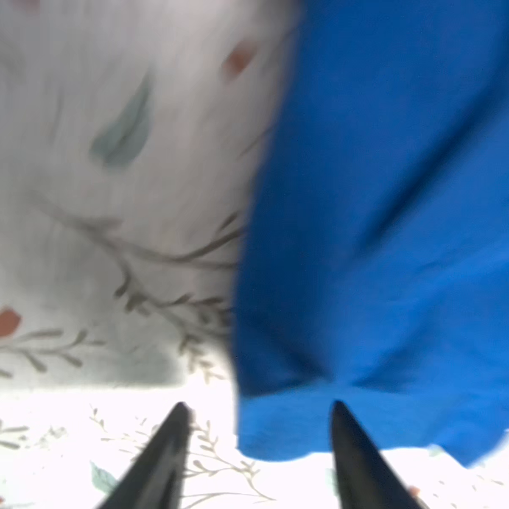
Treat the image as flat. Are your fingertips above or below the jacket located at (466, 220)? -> below
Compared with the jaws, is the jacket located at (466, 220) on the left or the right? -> right
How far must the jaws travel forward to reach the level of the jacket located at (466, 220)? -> 2 cm
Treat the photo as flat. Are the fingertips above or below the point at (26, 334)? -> below
